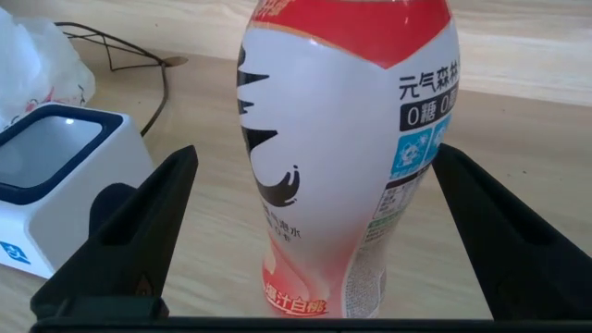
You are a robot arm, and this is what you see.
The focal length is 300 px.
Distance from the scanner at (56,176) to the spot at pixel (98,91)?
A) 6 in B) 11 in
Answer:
B) 11 in
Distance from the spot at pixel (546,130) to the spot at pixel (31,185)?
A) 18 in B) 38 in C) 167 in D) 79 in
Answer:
A) 18 in
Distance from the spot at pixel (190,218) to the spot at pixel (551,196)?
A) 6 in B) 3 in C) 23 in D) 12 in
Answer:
D) 12 in
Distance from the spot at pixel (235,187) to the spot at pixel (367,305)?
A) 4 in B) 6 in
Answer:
B) 6 in
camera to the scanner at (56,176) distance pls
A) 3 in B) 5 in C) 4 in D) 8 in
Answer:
D) 8 in
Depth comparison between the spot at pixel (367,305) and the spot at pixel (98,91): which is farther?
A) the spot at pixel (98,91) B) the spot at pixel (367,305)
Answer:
A) the spot at pixel (98,91)
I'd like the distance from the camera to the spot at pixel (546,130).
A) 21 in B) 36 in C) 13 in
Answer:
C) 13 in
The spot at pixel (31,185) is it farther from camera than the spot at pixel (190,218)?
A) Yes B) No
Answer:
B) No
